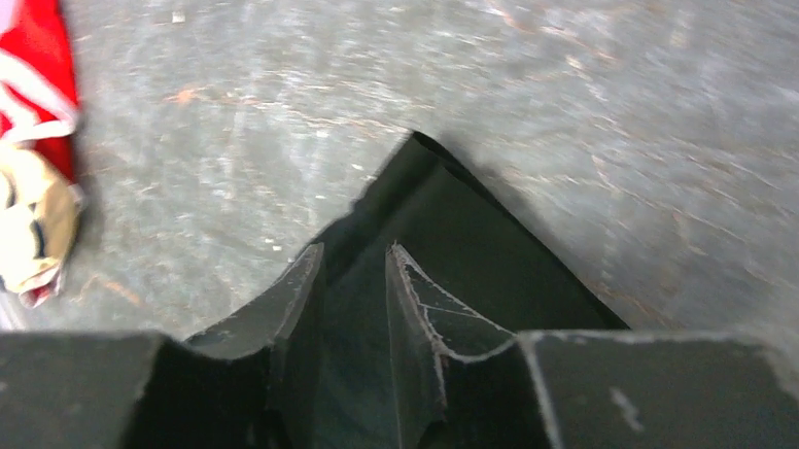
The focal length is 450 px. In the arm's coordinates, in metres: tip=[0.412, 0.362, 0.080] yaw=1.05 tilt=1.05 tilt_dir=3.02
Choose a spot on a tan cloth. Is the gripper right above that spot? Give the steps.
Tan cloth: pixel (27, 232)
Where the gripper would land: (430, 245)
Gap right in the image ≈ -0.357 m
Gap up in the image ≈ 0.000 m
Image right, in the arm's axes = (cos(yaw), sin(yaw)) = (cos(1.05), sin(1.05)) = (0.498, 0.867)
Image up, in the arm's axes = (-sin(yaw), cos(yaw)) = (-0.867, 0.498)
Move = gap right * image right + gap up * image up = -0.357 * (0.498, 0.867) + 0.000 * (-0.867, 0.498) = (-0.178, -0.310) m
Goal = tip + move = (0.412, 0.362) + (-0.178, -0.310) = (0.234, 0.052) m
Length of the move = sqrt((-0.178)^2 + (-0.310)^2) = 0.357 m
Lined up (within 0.02 m)? 0.357 >= 0.02, so no
